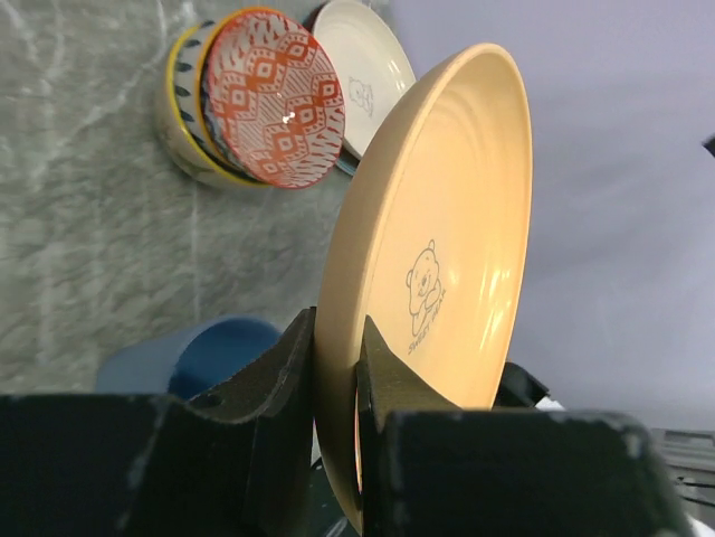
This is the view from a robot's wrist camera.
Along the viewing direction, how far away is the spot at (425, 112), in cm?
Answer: The camera is 11.9 centimeters from the spot at (425, 112).
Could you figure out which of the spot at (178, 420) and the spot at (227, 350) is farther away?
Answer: Farther: the spot at (227, 350)
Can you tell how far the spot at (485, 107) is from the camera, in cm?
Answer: The depth is 20.3 centimeters.
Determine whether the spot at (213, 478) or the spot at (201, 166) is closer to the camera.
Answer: I'd say the spot at (213, 478).
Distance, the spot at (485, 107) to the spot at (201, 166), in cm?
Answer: 20.0 centimeters
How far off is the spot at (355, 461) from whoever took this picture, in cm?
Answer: It's about 10.8 centimeters away.
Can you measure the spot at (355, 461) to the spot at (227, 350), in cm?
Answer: Somewhere around 19.2 centimeters.
